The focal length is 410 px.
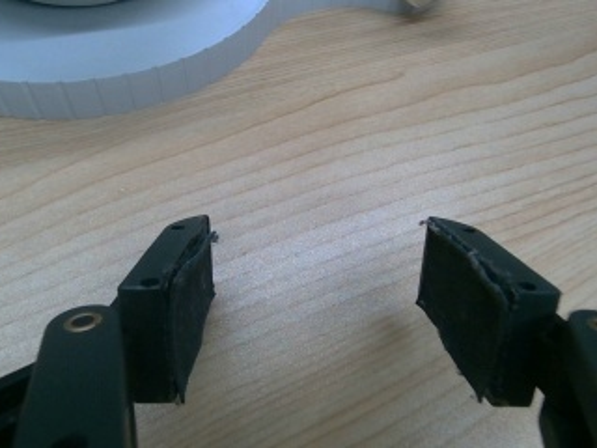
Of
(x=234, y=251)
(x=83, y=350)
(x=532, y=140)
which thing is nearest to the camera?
(x=83, y=350)

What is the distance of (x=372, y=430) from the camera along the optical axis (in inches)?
3.82

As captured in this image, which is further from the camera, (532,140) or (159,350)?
(532,140)

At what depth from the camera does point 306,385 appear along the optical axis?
0.100m

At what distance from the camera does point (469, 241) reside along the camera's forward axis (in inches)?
3.31

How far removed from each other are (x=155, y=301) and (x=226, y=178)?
71mm

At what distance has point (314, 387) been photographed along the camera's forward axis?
0.329 feet

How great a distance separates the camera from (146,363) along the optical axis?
0.068m

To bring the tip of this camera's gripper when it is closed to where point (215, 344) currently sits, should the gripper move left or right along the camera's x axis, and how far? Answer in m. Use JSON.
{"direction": "left", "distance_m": 0.026}

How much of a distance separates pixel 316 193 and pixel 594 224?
9.5cm

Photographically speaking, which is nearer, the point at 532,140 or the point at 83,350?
the point at 83,350

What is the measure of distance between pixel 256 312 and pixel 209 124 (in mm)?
71

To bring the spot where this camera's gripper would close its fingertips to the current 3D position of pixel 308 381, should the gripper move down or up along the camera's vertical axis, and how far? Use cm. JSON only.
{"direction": "down", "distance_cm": 3.3}

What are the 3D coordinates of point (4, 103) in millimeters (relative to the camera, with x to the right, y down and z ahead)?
(-97, -40, 127)

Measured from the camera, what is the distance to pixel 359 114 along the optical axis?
155 millimetres

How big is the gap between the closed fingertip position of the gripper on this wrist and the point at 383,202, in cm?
3.4

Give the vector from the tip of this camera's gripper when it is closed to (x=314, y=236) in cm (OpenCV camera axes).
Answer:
(0.0, -0.3, 1.1)

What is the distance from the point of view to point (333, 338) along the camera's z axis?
0.353 ft

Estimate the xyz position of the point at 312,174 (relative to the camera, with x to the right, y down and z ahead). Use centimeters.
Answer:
(0.4, -1.7, 13.6)

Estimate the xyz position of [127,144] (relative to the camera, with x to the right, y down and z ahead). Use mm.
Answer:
(-57, -27, 132)

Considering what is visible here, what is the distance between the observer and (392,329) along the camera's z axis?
11.1cm

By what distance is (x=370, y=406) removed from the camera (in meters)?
0.100

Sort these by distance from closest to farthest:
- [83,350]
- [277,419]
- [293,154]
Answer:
[83,350]
[277,419]
[293,154]

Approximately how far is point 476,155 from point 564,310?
0.196 feet

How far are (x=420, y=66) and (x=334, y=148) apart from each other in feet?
0.215

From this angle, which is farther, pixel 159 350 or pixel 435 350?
pixel 435 350

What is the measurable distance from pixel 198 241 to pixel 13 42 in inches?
4.37
